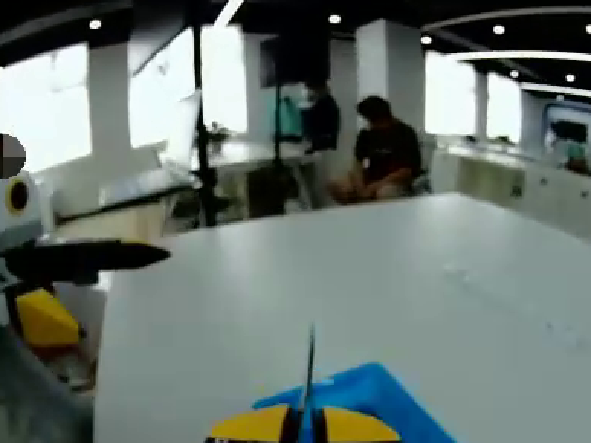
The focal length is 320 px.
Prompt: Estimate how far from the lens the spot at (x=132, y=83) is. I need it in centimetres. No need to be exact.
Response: 349

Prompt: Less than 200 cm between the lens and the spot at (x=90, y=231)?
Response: no

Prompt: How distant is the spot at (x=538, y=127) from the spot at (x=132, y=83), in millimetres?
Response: 6859

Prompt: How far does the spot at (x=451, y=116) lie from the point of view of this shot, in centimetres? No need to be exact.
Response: 474

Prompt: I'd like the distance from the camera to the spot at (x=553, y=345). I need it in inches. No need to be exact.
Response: 13

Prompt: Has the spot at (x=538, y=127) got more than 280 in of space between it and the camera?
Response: no

